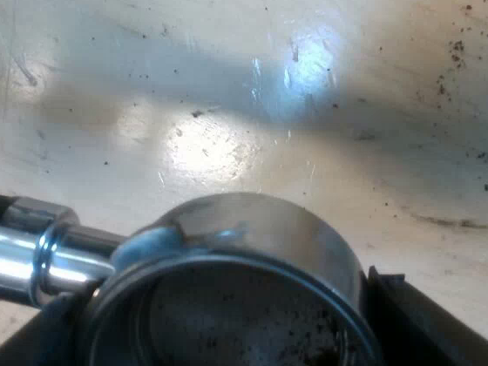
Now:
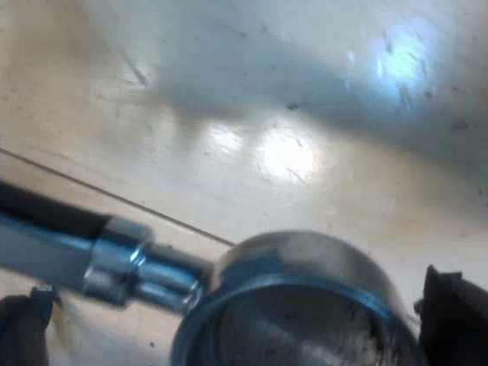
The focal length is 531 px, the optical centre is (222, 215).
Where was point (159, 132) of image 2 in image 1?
[52, 139]
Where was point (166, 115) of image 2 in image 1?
[59, 119]
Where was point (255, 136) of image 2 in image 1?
[159, 145]
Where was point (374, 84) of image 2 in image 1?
[281, 94]
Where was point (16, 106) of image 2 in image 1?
out of view
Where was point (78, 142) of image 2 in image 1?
out of view
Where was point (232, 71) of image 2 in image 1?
[132, 74]
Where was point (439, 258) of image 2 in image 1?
hidden
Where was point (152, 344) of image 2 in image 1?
out of view
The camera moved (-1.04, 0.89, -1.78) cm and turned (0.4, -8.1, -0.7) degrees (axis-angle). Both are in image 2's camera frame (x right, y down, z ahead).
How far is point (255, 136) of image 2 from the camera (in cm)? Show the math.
Match in image 1: (159, 145)
Lens distortion: small
Without the rotation = (159, 145) rotated by (-0.4, 8.1, 0.7) degrees = (235, 149)
Parallax in x = 235 - 255 = -20 px
Pixels from centre = 235 - 222 = 13 px
Depth = (focal length · move right - pixels from centre · move ahead) / parallax = (531 · (-1.04) - 13 · (-1.78)) / (-20) = (-552.24 - (-23.14)) / (-20) = -529.1 / (-20) = 26.5 cm
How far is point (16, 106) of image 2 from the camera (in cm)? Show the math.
Match in image 1: out of view, so can't triangulate
Estimated depth ≈ 32.4 cm
